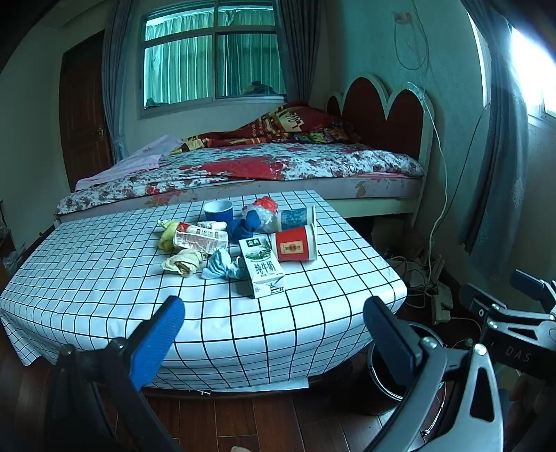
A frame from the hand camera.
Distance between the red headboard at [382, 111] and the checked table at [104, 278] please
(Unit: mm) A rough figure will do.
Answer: About 1631 millimeters.
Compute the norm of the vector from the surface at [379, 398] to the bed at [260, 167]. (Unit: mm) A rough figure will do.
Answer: About 936 millimeters.
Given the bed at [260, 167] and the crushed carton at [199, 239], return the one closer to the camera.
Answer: The crushed carton.
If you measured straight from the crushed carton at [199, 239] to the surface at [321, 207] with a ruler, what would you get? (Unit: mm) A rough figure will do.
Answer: About 379 millimeters.
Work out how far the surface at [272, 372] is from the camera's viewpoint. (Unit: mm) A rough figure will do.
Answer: About 365 millimeters.
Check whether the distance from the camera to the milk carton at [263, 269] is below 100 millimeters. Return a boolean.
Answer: False
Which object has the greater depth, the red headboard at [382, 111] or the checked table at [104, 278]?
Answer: The red headboard.
